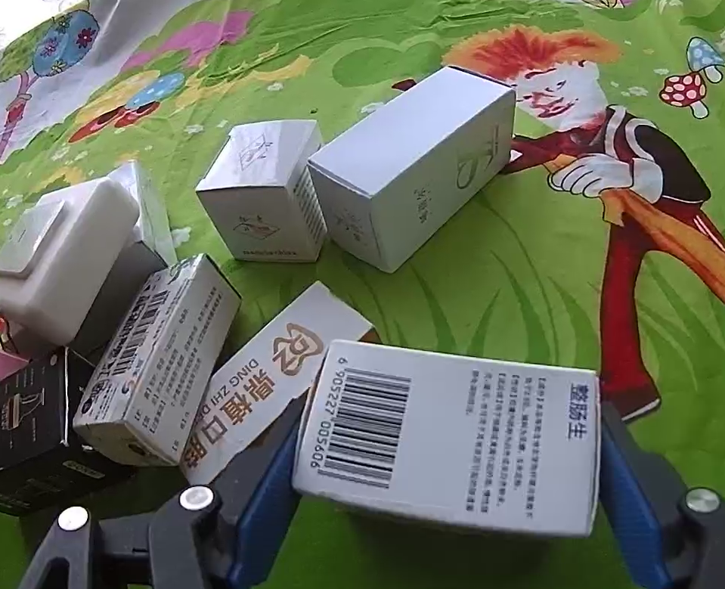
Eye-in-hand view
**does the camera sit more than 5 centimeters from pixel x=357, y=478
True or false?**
True.

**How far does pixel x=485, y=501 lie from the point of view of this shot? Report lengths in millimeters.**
87

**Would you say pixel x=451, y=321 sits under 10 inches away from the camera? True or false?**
True.

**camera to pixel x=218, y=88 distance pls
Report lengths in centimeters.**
29.1

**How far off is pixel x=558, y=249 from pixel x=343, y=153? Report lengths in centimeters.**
8.9

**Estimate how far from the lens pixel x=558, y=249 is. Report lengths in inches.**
6.6

